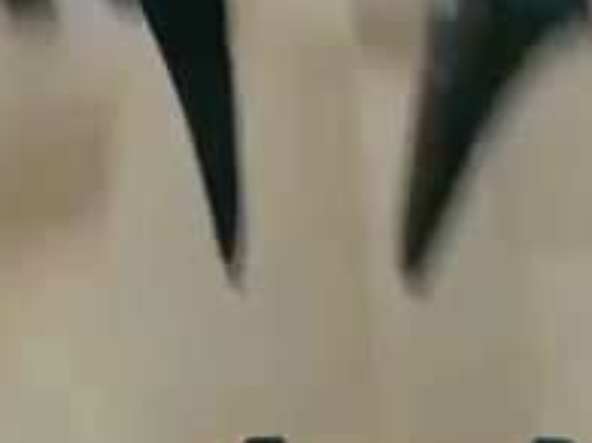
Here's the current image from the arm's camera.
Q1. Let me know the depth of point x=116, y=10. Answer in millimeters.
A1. 419

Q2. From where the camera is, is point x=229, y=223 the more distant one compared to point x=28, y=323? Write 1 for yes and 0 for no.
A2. 0

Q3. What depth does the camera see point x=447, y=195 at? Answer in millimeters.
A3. 241

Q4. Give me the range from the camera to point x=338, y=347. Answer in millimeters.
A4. 305

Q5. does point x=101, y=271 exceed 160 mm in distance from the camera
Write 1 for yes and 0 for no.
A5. 1

